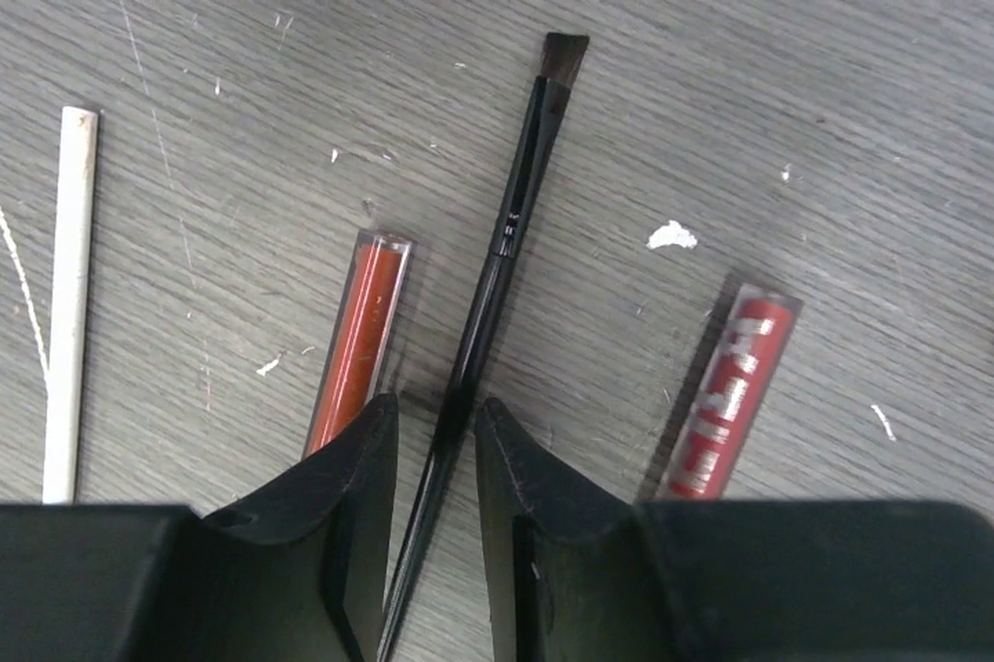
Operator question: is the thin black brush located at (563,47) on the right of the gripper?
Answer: Yes.
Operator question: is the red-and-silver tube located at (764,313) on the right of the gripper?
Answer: Yes.
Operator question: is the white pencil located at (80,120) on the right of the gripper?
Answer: No.
